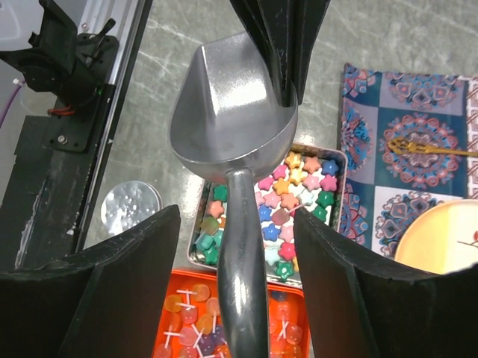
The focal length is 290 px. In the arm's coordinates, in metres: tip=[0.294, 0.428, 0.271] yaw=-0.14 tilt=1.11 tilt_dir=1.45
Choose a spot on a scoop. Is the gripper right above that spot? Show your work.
Scoop: at (231, 132)
Going straight down, the gripper lands at: (234, 213)
Offset right in the image ≈ -0.007 m
Offset up in the image ≈ 0.066 m
Image right, in the arm's axes = (cos(yaw), sin(yaw)) = (cos(-0.14), sin(-0.14)) = (0.990, -0.140)
Image up, in the arm's axes = (-sin(yaw), cos(yaw)) = (0.140, 0.990)
Move = offset right · image right + offset up · image up = -0.007 · (0.990, -0.140) + 0.066 · (0.140, 0.990) = (0.002, 0.066) m
Goal = tip + move = (0.294, 0.428) + (0.002, 0.066) = (0.296, 0.494) m
Distance to move = √(0.002² + 0.066²) = 0.066 m
Lined up (within 0.02 m)? 0.066 ≥ 0.02, so no
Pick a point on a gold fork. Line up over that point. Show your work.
Gold fork: at (400, 145)
Going straight down, the gripper lands at: (234, 213)
Offset right in the image ≈ 0.210 m
Offset up in the image ≈ 0.123 m
Image right, in the arm's axes = (cos(yaw), sin(yaw)) = (cos(-0.14), sin(-0.14)) = (0.990, -0.140)
Image up, in the arm's axes = (-sin(yaw), cos(yaw)) = (0.140, 0.990)
Move = offset right · image right + offset up · image up = 0.210 · (0.990, -0.140) + 0.123 · (0.140, 0.990) = (0.225, 0.092) m
Goal = tip + move = (0.294, 0.428) + (0.225, 0.092) = (0.519, 0.520) m
Distance to move = √(0.225² + 0.092²) = 0.243 m
Lined up before moving (within 0.02 m)? 0.243 ≥ 0.02, so no
